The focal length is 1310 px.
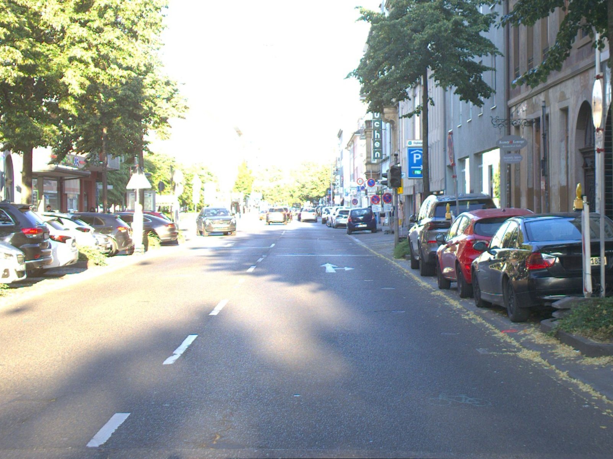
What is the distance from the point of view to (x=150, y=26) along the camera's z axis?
109 feet

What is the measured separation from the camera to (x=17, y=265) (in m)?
25.0

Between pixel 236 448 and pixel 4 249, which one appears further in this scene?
pixel 4 249

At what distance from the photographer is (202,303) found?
68.3 ft

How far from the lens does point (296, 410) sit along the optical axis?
992cm

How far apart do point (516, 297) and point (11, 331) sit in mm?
6685

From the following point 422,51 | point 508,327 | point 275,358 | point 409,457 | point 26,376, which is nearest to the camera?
point 409,457

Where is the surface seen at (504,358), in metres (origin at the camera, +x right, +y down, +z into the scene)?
(2.08, 1.35, 13.75)

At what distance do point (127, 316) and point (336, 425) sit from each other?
10182 millimetres

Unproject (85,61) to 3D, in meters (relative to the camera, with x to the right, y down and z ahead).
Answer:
(-5.51, -4.17, 32.79)

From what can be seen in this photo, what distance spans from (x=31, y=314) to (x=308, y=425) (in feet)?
37.4

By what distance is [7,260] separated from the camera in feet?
81.8

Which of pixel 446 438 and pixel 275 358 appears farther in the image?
pixel 275 358

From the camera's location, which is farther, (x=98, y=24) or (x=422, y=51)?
(x=422, y=51)

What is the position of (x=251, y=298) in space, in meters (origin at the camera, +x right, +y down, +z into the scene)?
(-0.91, 1.14, 21.92)

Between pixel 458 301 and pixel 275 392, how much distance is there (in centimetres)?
1085

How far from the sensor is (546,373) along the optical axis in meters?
12.5

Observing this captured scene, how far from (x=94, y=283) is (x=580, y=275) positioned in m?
13.5

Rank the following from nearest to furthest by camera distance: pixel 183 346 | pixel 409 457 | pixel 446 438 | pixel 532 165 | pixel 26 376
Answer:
1. pixel 409 457
2. pixel 446 438
3. pixel 26 376
4. pixel 183 346
5. pixel 532 165

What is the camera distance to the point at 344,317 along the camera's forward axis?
18510 mm

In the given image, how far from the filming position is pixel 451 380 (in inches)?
467

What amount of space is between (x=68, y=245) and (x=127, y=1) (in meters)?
6.49

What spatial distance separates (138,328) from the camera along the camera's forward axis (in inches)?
662
